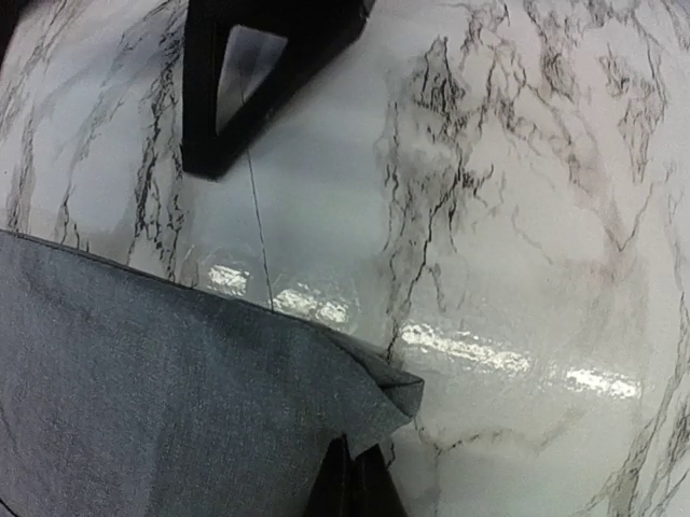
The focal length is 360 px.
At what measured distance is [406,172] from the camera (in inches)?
4.78

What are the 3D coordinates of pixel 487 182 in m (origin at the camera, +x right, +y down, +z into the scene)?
(0.048, -0.029, 0.119)

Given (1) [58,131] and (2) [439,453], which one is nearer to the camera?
(2) [439,453]

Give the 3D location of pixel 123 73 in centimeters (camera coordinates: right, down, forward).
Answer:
(-11.3, -9.5, 13.9)

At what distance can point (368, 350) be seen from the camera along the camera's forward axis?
0.11 m

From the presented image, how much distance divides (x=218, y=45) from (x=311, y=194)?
0.219ft

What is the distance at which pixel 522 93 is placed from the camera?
12.3cm

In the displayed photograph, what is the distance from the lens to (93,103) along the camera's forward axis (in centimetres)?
13.8

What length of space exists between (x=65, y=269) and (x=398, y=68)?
156mm

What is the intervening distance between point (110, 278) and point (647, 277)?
0.21 m

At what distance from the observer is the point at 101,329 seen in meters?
0.11

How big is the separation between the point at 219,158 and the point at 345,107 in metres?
0.05

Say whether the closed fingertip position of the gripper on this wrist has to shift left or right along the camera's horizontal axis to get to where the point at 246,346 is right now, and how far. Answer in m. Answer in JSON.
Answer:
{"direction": "left", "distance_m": 0.034}

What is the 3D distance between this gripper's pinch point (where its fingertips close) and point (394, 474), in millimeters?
26

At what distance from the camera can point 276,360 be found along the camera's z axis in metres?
0.11

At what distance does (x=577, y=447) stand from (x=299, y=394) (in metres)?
0.10

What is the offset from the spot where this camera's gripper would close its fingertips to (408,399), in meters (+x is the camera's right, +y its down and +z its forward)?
(0.017, -0.010, 0.018)

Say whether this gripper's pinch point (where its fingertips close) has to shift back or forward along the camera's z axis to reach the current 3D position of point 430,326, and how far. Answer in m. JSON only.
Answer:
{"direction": "forward", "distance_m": 0.021}

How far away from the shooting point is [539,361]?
11.0cm

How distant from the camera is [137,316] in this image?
0.11m

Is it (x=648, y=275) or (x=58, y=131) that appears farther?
(x=58, y=131)

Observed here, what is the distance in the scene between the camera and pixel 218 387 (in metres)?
0.11

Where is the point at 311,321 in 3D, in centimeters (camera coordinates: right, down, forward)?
(-1.3, 1.8, 11.7)

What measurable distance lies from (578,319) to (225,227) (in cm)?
12.9

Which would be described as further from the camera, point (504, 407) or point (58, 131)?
point (58, 131)
